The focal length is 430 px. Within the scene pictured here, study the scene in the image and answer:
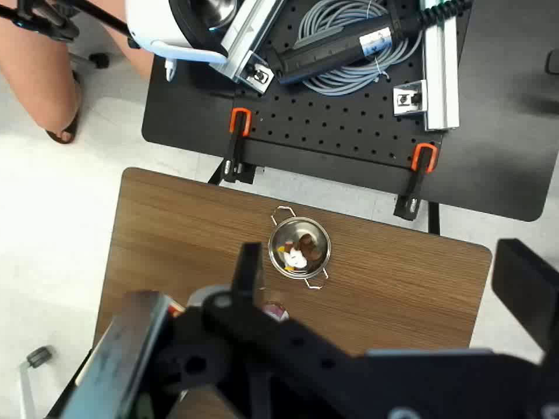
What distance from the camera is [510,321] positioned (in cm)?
132.5

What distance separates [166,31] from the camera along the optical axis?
1.804 ft

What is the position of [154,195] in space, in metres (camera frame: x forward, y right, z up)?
(0.784, -0.223, 0.026)

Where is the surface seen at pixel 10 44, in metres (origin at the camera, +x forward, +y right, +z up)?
(1.171, -0.700, 0.432)

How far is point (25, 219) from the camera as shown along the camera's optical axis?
1747 mm

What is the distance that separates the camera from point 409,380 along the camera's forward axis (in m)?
0.085

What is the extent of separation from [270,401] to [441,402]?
0.038 meters

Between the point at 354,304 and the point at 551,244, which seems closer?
the point at 354,304

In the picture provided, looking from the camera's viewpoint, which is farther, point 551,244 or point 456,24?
point 551,244

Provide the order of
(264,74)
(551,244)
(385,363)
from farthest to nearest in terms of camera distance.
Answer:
(551,244) > (264,74) > (385,363)

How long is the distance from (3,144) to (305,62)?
159.5 centimetres

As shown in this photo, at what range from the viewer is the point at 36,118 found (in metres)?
1.484

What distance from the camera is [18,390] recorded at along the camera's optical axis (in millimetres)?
1636

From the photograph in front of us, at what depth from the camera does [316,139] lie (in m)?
0.640

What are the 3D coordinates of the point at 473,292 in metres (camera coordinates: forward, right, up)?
(0.658, 0.307, -0.132)

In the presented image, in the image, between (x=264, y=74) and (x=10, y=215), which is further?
(x=10, y=215)

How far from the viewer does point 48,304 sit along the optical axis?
175.8cm

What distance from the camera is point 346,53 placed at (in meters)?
0.580

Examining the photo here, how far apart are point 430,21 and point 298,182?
87.4 cm

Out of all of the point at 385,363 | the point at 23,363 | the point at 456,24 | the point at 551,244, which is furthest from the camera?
the point at 23,363

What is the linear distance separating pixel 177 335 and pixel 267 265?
62.5 centimetres

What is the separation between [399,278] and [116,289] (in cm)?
51.2

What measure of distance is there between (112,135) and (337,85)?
1242 millimetres
